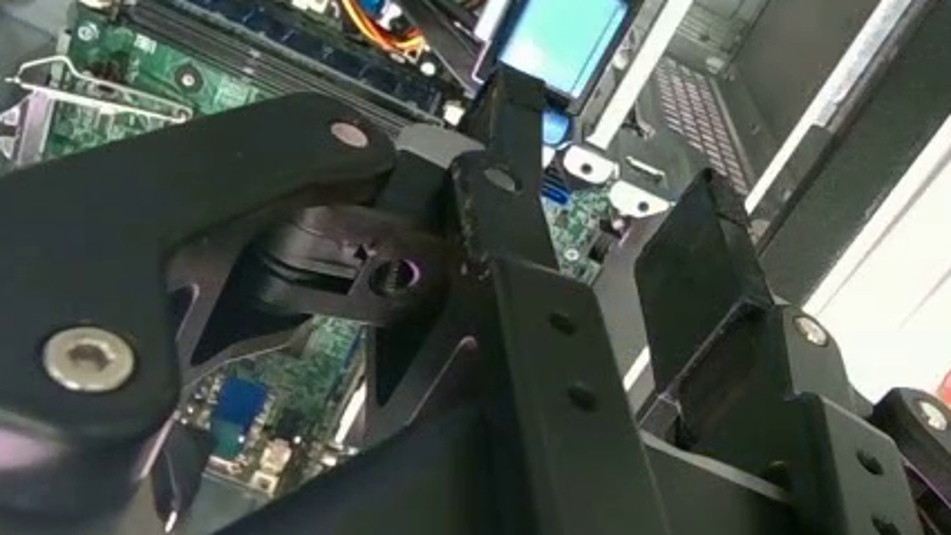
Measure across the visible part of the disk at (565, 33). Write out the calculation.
Real size ~ 2.2 cm
Edge pixels: (524, 12), (605, 55)
Size in the image = sqrt((605 - 524)**2 + (55 - 12)**2) = 92 px
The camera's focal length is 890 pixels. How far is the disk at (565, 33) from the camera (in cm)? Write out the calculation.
Depth = focal length * real size / size in the image = 890 * 2.2 / 92 = 21.3 cm
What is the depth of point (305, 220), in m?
0.10
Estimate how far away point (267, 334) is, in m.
0.10
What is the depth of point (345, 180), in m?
0.10
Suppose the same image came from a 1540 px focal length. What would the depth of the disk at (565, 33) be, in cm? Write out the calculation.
Depth = focal length * real size / size in the image = 1540 * 2.2 / 92 = 36.8 cm
